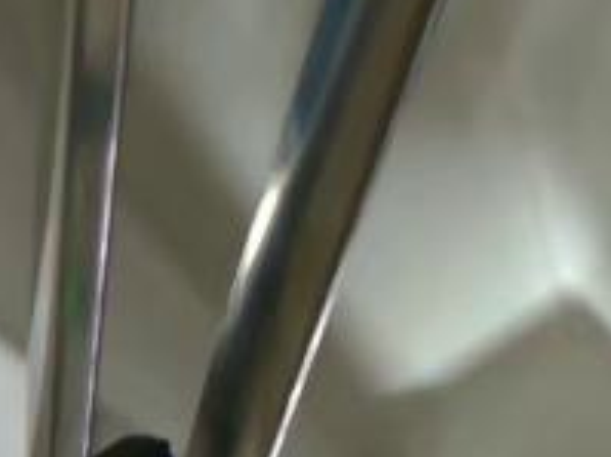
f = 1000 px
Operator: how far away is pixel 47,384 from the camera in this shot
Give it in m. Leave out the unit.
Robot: 0.117
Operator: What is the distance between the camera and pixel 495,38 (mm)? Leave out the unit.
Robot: 185
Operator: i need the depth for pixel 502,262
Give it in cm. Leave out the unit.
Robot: 23.9
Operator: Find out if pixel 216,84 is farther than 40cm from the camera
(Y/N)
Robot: N
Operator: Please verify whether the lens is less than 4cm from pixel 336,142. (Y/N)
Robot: N
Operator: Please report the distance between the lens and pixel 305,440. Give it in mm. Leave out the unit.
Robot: 229
